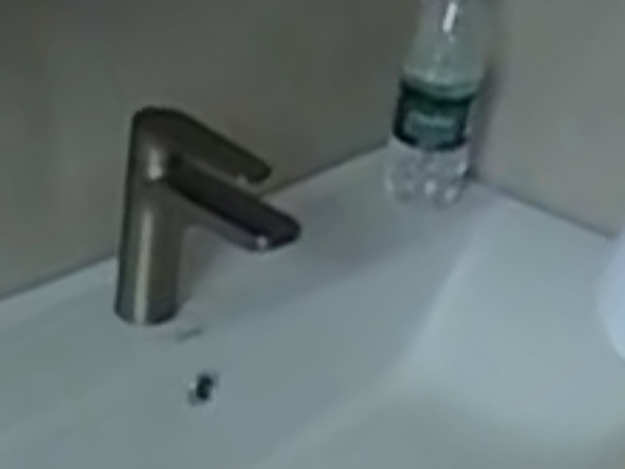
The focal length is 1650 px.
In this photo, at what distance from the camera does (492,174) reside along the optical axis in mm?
1393

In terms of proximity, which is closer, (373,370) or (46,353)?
(46,353)

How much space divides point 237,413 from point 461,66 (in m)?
0.346

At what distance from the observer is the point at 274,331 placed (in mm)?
1283

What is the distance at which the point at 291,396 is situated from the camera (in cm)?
126.5

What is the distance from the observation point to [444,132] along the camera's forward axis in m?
1.386

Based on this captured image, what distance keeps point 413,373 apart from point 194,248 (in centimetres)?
23.6

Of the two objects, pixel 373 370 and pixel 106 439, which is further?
pixel 373 370

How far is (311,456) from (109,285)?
19.9 cm

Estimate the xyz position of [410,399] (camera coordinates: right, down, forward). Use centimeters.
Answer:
(7.9, 13.3, 132.6)

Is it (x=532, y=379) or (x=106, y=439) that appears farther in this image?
(x=532, y=379)

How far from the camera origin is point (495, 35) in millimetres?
1346

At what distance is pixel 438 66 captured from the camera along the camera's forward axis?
1353mm

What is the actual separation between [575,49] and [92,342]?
0.471 meters

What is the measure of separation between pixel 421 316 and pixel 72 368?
33.4 centimetres

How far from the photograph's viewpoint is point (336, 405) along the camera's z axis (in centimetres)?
128.9

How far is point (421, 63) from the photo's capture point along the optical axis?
135.4 centimetres

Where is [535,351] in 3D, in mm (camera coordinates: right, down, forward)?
(188, 98, 1383)

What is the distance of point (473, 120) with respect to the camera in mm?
1379

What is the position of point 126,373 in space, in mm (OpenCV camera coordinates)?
(-130, 98, 1178)

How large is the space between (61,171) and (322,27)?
327mm

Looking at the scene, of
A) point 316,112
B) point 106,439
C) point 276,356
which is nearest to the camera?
point 106,439

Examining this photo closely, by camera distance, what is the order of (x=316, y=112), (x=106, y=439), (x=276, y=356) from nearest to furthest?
(x=106, y=439) → (x=276, y=356) → (x=316, y=112)
